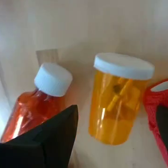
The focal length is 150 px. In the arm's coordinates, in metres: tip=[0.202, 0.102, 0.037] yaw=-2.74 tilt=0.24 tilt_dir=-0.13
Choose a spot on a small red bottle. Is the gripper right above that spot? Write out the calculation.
Small red bottle: pixel (30, 118)
Going straight down, the gripper lands at: (118, 111)
Offset right in the picture ~ -0.075 m
Offset up in the picture ~ -0.014 m
Picture right, in the arm's axes = (cos(yaw), sin(yaw)) = (cos(-2.74), sin(-2.74)) = (-0.920, -0.391)
Picture up, in the arm's axes = (-sin(yaw), cos(yaw)) = (0.391, -0.920)
Move = offset right * picture right + offset up * picture up = -0.075 * (-0.920, -0.391) + (-0.014) * (0.391, -0.920) = (0.064, 0.042) m
Target = tip + move = (0.202, 0.102) + (0.064, 0.042) = (0.266, 0.144) m
Distance to move = sqrt(0.064**2 + 0.042**2) = 0.077 m
Lined up (within 0.02 m)? 0.077 >= 0.02, so no
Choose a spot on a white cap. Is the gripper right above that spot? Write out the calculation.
White cap: pixel (124, 66)
Going straight down, the gripper lands at: (118, 111)
Offset right in the picture ~ 0.004 m
Offset up in the picture ~ 0.032 m
Picture right, in the arm's axes = (cos(yaw), sin(yaw)) = (cos(-2.74), sin(-2.74)) = (-0.920, -0.391)
Picture up, in the arm's axes = (-sin(yaw), cos(yaw)) = (0.391, -0.920)
Move = offset right * picture right + offset up * picture up = 0.004 * (-0.920, -0.391) + 0.032 * (0.391, -0.920) = (0.009, -0.031) m
Target = tip + move = (0.202, 0.102) + (0.009, -0.031) = (0.211, 0.071) m
Distance to move = sqrt(0.009**2 + (-0.031)**2) = 0.032 m
Lined up (within 0.02 m)? 0.032 >= 0.02, so no
